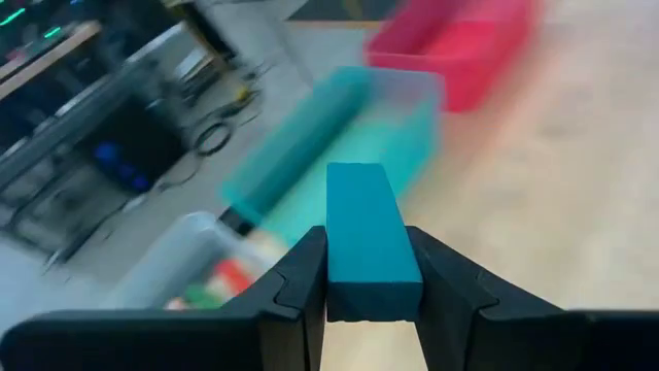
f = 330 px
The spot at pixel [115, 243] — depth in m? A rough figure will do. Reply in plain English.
1.88 m or so.

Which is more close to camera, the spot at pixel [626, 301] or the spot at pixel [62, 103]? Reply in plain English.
Should be the spot at pixel [626, 301].

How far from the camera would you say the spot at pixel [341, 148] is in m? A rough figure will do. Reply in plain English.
The spot at pixel [341, 148] sits about 0.36 m away.

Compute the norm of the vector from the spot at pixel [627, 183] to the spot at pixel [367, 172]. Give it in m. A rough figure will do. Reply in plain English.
Around 0.21 m, point to point.

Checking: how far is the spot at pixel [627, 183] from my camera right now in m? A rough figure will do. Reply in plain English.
Maybe 0.23 m.

